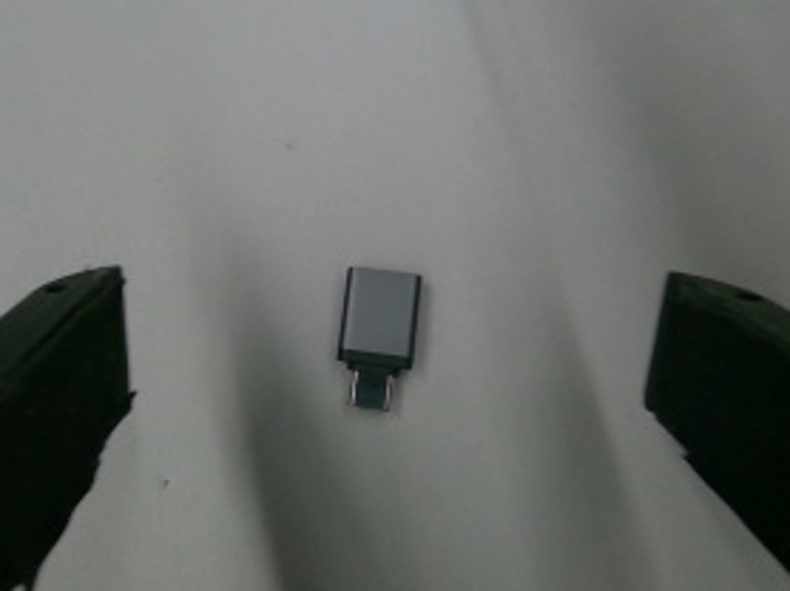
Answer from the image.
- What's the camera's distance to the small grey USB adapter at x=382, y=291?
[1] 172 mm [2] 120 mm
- [2]
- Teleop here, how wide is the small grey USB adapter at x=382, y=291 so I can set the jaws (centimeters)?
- 1.3 cm
